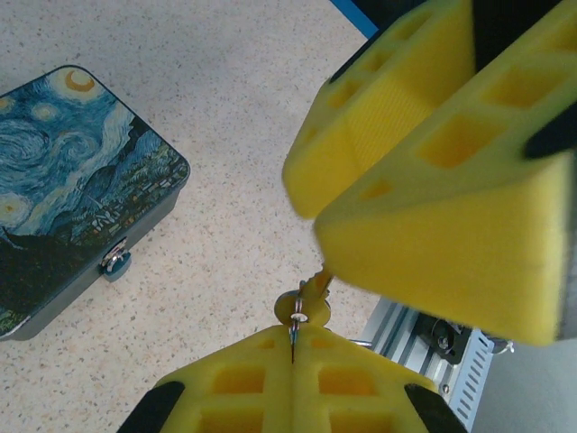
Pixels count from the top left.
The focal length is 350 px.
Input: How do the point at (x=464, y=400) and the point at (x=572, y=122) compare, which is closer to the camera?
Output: the point at (x=572, y=122)
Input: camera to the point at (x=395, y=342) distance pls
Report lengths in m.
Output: 0.397 m
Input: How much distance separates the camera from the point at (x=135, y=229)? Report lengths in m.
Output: 0.261 m
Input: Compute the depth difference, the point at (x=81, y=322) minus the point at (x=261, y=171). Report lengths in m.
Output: -0.122 m
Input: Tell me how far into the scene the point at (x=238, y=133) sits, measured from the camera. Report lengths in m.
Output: 0.407 m
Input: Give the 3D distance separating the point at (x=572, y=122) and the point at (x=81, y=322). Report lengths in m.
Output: 0.327 m
